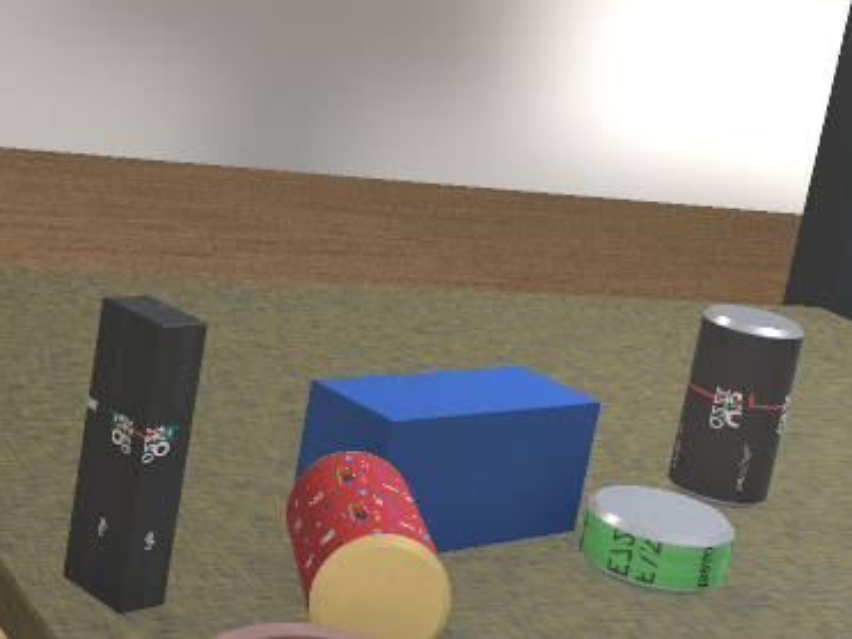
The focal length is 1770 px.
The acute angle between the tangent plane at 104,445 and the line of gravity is 0°.
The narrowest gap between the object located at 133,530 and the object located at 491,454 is 0.13 metres.
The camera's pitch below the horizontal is 13°.
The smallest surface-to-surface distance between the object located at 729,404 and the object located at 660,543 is 0.10 metres.
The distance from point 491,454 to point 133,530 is 0.24 metres.
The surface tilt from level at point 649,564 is 90°.
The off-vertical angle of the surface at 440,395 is 90°.
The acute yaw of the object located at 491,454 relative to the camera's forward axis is 46°.
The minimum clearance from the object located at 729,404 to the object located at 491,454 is 0.13 metres.
